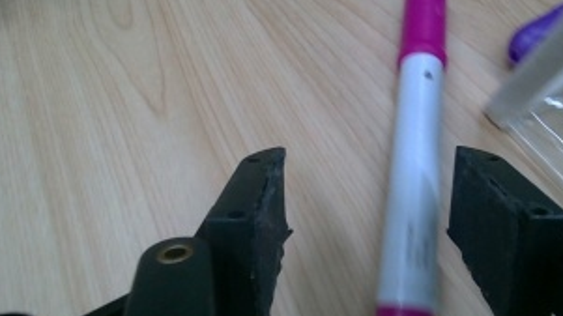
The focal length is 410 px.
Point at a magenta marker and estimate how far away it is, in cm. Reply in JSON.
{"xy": [406, 290], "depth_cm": 10.5}
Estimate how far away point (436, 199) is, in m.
0.12
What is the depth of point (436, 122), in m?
0.13
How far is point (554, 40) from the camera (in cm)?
10.3
